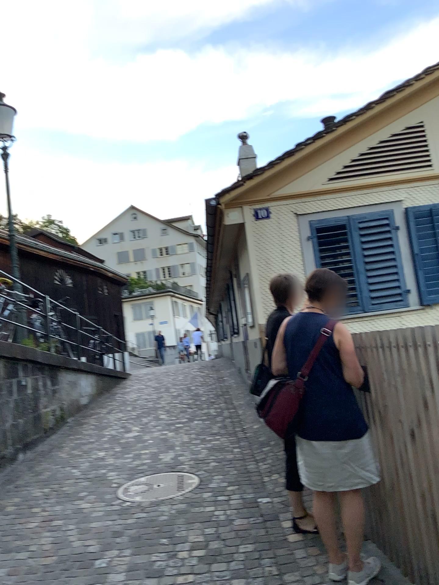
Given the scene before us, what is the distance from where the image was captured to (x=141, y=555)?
2.98 metres

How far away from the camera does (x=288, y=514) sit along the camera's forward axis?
3363 millimetres

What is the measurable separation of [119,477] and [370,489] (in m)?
2.64

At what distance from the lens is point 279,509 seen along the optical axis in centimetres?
349

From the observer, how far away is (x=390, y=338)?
2.20m

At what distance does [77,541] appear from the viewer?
326 cm

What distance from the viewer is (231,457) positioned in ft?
16.0

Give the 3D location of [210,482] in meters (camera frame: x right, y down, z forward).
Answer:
(-0.07, 1.69, 4.19)

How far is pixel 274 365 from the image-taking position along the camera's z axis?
2.68 meters

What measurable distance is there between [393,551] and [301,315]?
126 cm

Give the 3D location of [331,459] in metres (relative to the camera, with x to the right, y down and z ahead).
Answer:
(0.57, 0.87, 2.45)

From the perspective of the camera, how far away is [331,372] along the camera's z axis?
2498 mm

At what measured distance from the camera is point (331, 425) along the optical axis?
8.09 feet

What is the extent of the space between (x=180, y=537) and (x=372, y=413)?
1608 mm

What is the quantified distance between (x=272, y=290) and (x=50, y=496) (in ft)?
8.86

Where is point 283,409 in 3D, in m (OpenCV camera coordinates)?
(0.33, 0.63, 2.49)
